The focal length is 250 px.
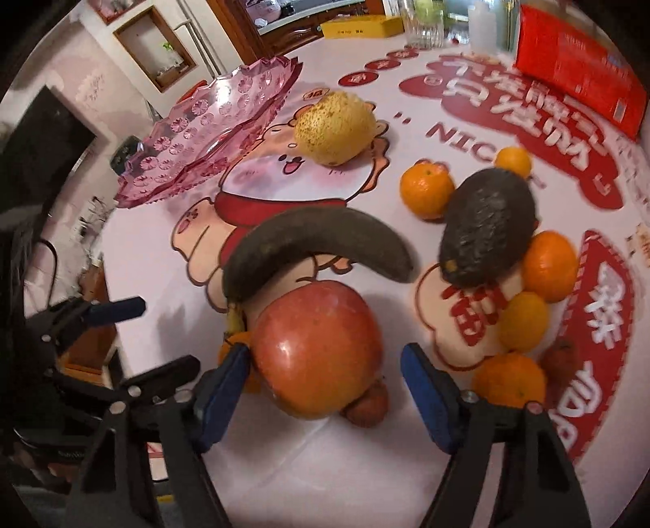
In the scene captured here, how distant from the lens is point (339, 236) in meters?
0.15

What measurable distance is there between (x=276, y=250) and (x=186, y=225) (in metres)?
0.15

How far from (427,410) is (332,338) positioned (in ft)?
0.15

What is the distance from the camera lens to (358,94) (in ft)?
0.81

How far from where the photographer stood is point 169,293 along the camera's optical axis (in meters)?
0.21

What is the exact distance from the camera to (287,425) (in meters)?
0.14

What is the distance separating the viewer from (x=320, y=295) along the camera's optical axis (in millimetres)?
104

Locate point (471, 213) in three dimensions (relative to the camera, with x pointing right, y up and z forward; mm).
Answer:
(77, 35, 112)

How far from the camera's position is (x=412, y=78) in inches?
9.48

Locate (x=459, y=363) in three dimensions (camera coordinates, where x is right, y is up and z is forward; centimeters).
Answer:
(8.0, -5.0, 12.8)

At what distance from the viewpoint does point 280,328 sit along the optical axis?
0.327 ft

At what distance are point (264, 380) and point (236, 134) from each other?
170mm

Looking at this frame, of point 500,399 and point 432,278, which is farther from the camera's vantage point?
point 432,278

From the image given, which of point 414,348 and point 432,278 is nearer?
point 414,348

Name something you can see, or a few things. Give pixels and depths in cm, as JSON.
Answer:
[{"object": "red apple", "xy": [321, 349], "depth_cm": 9.1}, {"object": "dark banana", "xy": [317, 244], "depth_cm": 16.1}]

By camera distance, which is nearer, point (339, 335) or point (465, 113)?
point (339, 335)

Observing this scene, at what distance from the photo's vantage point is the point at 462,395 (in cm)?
6.7

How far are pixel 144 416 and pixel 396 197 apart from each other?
0.20m
